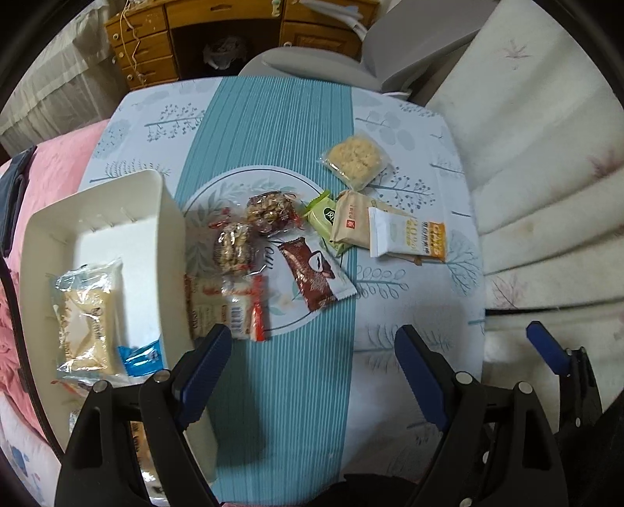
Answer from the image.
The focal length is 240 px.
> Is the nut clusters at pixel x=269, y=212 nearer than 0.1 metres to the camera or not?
no
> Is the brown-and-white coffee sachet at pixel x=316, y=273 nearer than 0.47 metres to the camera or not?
yes
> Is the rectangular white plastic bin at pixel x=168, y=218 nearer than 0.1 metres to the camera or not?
no
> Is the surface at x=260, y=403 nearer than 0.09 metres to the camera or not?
no
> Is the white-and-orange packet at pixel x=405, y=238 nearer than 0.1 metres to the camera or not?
no
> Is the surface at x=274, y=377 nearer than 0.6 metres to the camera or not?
yes
